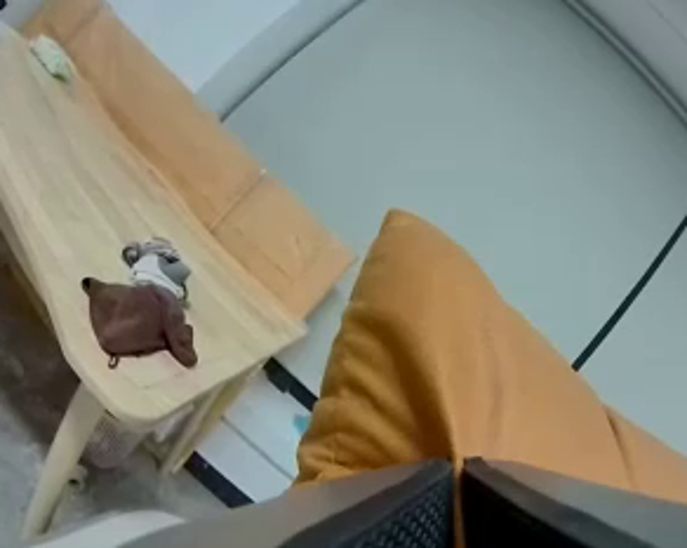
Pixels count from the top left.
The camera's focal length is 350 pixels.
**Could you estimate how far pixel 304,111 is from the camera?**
Roughly 137.7 cm.

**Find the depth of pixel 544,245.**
It's roughly 121.0 cm from the lens.

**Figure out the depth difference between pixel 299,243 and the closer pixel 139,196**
Pixel 299,243 is farther by 27.1 cm.

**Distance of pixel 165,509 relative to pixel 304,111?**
Best guess: 152.7 cm.

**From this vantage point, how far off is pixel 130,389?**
Close to 36.5 cm.

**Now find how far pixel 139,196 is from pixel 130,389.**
64.7 cm

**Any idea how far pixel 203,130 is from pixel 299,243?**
roughly 51.6 cm

